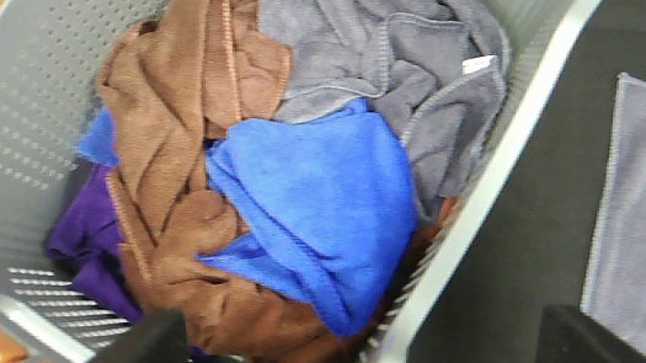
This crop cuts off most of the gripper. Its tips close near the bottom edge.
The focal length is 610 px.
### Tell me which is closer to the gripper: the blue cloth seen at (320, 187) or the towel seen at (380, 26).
the blue cloth

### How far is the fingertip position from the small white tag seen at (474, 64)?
~0.341 m

